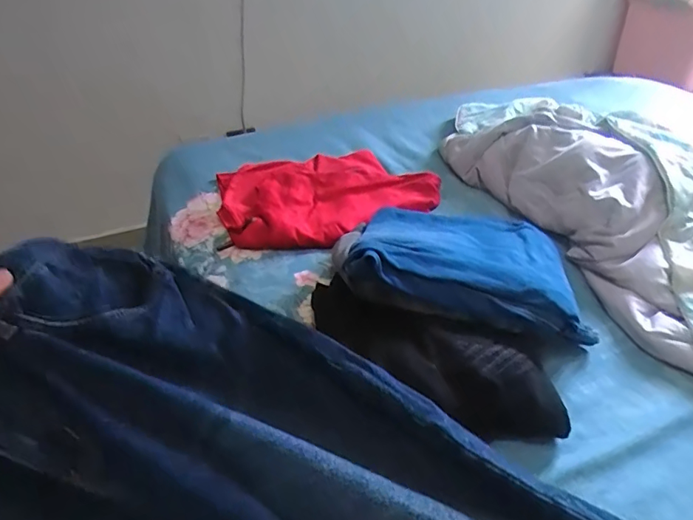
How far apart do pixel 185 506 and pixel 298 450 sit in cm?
9.0

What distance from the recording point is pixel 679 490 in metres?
0.44

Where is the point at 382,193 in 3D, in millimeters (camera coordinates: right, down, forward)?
(61, -114, 836)

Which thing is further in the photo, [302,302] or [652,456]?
[302,302]

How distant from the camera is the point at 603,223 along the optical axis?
684 mm

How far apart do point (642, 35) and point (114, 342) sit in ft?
6.75

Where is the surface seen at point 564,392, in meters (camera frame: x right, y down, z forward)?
(0.233, 0.142, 0.525)

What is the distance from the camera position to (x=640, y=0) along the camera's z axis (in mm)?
1734

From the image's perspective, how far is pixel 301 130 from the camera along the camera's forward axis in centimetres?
108.9

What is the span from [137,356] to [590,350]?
0.50 metres

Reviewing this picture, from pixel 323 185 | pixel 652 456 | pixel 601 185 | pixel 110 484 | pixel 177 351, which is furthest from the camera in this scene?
pixel 323 185

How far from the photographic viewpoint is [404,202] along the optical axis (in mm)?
819

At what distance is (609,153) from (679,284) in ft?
0.80

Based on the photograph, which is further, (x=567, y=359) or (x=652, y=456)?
(x=567, y=359)

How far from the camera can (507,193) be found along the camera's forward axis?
32.72 inches

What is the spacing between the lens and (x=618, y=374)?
55.5 cm

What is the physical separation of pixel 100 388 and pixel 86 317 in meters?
0.07

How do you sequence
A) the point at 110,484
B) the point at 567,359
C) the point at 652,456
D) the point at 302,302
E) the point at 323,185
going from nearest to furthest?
the point at 110,484 < the point at 652,456 < the point at 567,359 < the point at 302,302 < the point at 323,185

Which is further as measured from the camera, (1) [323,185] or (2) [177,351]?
(1) [323,185]

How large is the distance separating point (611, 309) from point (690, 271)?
11.4 cm

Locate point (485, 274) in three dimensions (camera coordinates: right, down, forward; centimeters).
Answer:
(15.0, 1.5, 52.7)

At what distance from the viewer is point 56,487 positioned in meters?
0.37

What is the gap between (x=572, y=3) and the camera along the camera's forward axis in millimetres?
1700
